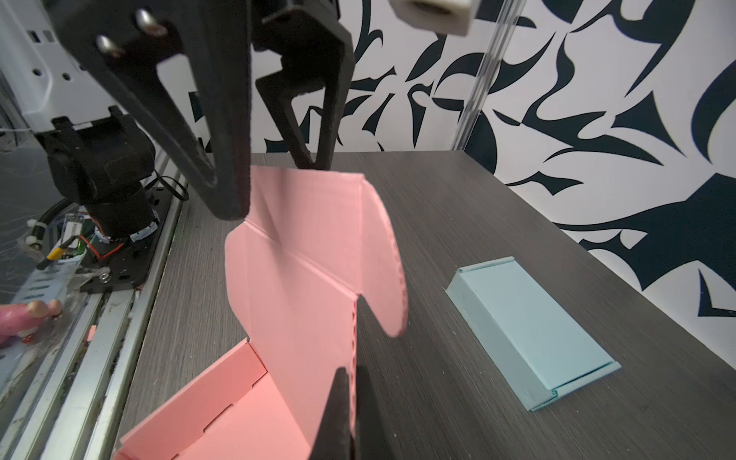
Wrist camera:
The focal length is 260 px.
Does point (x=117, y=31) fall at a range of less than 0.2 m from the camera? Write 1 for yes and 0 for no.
1
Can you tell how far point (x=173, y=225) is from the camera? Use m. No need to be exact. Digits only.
0.39
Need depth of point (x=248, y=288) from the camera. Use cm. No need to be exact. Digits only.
18
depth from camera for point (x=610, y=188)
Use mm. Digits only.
481
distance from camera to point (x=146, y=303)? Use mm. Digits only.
298
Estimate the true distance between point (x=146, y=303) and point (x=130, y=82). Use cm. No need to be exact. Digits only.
29
